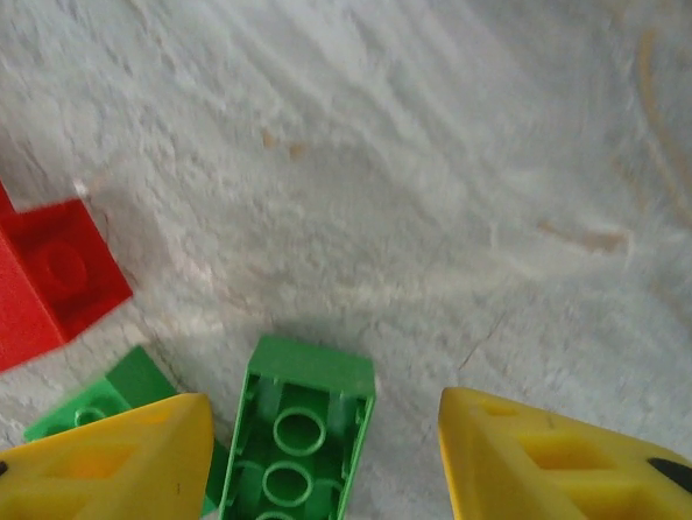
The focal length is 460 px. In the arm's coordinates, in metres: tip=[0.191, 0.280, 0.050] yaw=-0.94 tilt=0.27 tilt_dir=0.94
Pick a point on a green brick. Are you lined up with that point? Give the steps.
Green brick: at (308, 394)
Spot straight below the gripper: (331, 371)
Gap right in the picture ≈ -0.006 m
Gap up in the picture ≈ -0.007 m
Picture right, in the arm's axes = (cos(yaw), sin(yaw)) = (cos(-0.94), sin(-0.94)) = (0.590, -0.808)
Picture up, in the arm's axes = (-sin(yaw), cos(yaw)) = (0.808, 0.590)
Move = gap right × picture right + gap up × picture up = -0.006 × (0.590, -0.808) + (-0.007) × (0.808, 0.590) = (-0.009, 0.001) m
New position = tip + move = (0.191, 0.280) + (-0.009, 0.001) = (0.182, 0.281) m
Distance to move = √((-0.009)² + 0.001²) = 0.009 m
Lined up (within 0.02 m)? 0.009 < 0.02, so yes
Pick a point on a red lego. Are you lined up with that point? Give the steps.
Red lego: at (33, 275)
Spot straight below the gripper: (331, 371)
Gap right in the picture ≈ -0.064 m
Gap up in the picture ≈ 0.028 m
Picture right, in the arm's axes = (cos(yaw), sin(yaw)) = (cos(-0.94), sin(-0.94)) = (0.590, -0.808)
Picture up, in the arm's axes = (-sin(yaw), cos(yaw)) = (0.808, 0.590)
Move = gap right × picture right + gap up × picture up = -0.064 × (0.590, -0.808) + 0.028 × (0.808, 0.590) = (-0.015, 0.068) m
New position = tip + move = (0.191, 0.280) + (-0.015, 0.068) = (0.176, 0.348) m
Distance to move = √((-0.015)² + 0.068²) = 0.070 m
Lined up (within 0.02 m)? 0.070 ≥ 0.02, so no
